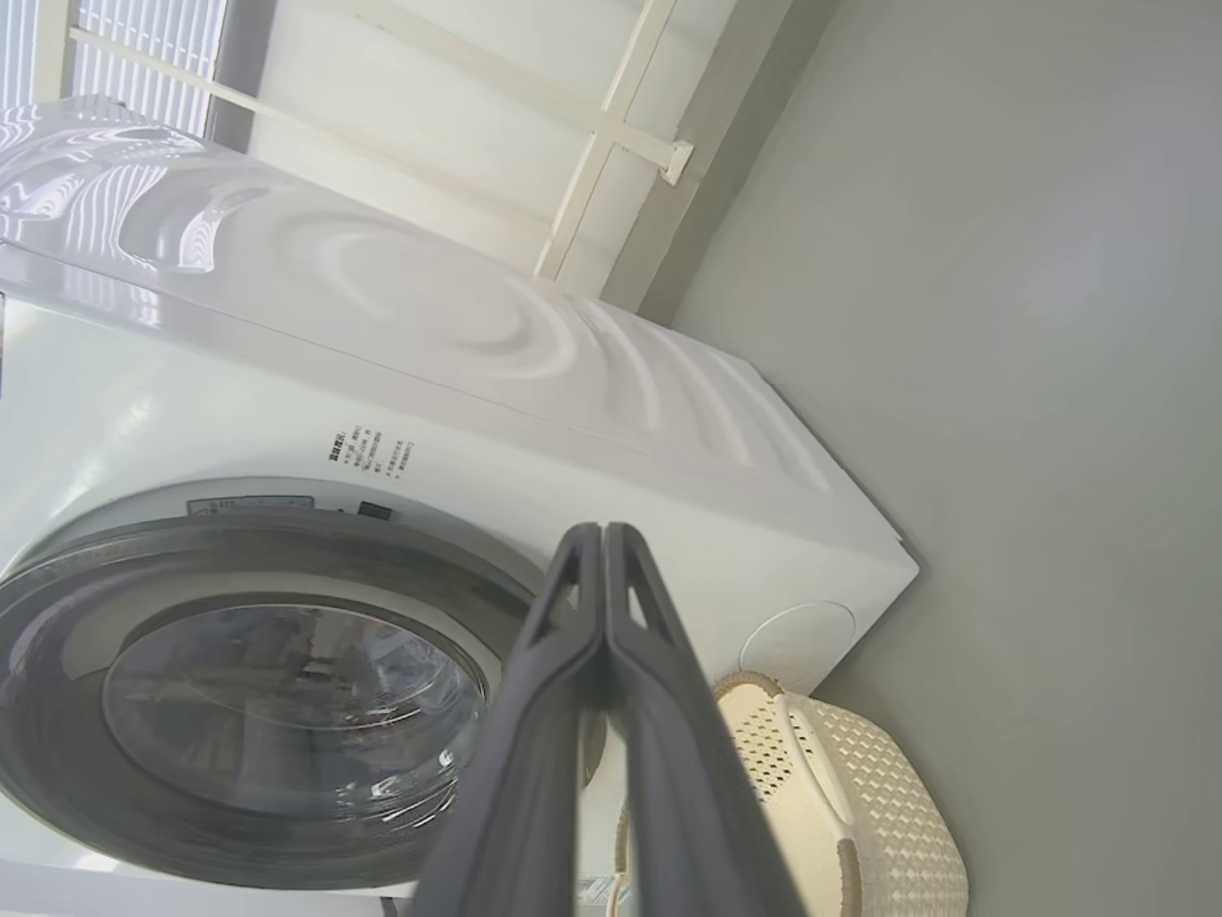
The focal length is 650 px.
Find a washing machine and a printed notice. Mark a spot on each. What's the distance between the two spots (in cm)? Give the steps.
Washing machine: at (192, 439), depth ≈ 39.9 cm
Printed notice: at (369, 452), depth ≈ 42.1 cm
Difference across the image ≈ 10.3 cm
Depth difference = 42.1 − 39.9 = 2.2 cm
Total distance = √(difference across the image² + depth difference²) = √(10.3² + 2.2²) = 10.5 cm
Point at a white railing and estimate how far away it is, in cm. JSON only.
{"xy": [601, 119], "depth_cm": 119.8}
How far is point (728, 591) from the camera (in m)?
0.530
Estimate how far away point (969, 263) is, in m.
0.646
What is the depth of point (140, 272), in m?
0.417
